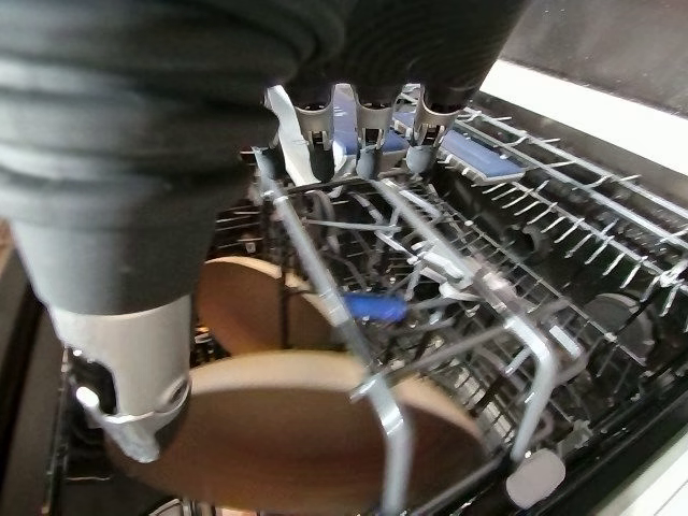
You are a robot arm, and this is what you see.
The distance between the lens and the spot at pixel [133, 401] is 7.7 cm.
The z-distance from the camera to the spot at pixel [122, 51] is 4.3 cm.
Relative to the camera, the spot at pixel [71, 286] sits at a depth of 6.3 cm.
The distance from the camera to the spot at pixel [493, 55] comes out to 7.8 cm.
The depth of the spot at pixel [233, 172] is 6.1 cm.
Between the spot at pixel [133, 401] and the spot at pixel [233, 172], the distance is 5.7 cm.
